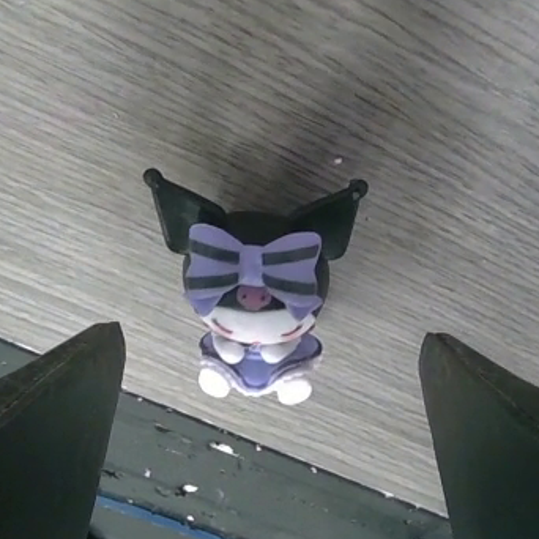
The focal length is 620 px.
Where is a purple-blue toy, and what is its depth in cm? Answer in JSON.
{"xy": [254, 265], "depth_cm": 13.5}
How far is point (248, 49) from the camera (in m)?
0.141
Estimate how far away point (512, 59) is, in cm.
13.7
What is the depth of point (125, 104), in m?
0.151
